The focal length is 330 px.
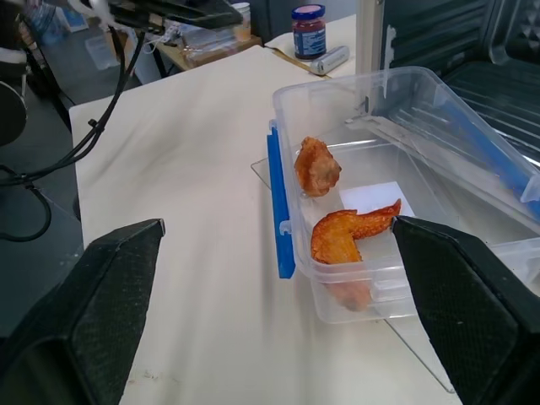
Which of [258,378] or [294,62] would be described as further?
[294,62]

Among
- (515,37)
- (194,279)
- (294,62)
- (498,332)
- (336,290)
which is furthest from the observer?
(294,62)

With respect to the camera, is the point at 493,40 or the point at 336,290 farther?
the point at 493,40

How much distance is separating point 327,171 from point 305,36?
0.385 meters

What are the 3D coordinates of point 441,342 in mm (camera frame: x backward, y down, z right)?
(-76, 32, 41)

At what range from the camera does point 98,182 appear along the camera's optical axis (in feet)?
1.367

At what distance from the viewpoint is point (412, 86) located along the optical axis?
357mm

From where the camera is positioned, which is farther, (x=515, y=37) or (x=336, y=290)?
(x=515, y=37)

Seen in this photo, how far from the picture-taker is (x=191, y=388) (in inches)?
8.59

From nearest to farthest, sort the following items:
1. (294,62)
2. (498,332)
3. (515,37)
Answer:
(498,332) < (515,37) < (294,62)

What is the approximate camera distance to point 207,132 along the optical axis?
1.525 ft

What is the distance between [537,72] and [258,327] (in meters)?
0.407

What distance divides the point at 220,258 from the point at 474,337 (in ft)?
0.803

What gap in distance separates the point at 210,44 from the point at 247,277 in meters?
1.081

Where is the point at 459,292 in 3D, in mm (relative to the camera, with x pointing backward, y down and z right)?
(-69, 19, 41)

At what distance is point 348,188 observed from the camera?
32.6 centimetres

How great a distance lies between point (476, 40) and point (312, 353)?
0.396 meters

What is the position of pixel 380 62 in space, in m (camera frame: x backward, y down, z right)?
(-0.333, -0.139, 0.118)

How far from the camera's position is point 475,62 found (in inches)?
15.58

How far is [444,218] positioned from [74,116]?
585 mm

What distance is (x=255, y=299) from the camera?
25.9cm

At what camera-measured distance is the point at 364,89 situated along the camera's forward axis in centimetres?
34.7

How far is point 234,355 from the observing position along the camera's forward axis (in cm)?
23.0
